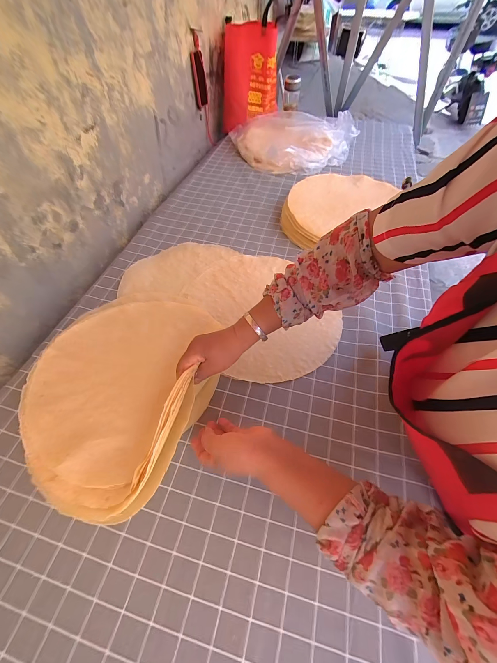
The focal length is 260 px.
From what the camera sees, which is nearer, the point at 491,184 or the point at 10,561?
the point at 491,184

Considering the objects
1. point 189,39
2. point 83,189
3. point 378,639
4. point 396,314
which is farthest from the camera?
point 189,39

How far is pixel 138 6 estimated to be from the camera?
699 millimetres

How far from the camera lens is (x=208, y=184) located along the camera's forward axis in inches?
35.72

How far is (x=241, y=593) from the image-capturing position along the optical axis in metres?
0.337

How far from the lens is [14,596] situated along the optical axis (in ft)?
1.105

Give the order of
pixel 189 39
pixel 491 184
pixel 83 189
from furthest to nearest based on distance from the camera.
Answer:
pixel 189 39 → pixel 83 189 → pixel 491 184

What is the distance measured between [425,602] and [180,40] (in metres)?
1.415

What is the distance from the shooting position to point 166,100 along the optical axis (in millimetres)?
875

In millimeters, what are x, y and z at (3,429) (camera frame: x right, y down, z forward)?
(-436, 174, 458)

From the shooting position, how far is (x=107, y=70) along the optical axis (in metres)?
0.657

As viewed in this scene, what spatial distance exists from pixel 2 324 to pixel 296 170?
38.44 inches

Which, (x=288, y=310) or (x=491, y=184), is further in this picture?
(x=288, y=310)

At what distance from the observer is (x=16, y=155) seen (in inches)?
20.94

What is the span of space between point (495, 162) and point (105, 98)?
880mm

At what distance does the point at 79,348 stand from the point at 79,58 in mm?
666

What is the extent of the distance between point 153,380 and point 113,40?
34.37 inches

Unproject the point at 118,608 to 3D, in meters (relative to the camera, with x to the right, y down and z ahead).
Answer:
(-0.168, 0.356, 0.330)

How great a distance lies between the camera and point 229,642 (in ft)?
1.031

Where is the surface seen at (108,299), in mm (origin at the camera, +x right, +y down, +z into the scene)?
(-344, -78, 629)

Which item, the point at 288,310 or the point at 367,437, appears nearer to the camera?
the point at 288,310

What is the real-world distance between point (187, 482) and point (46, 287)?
0.596 m

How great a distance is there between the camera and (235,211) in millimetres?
819
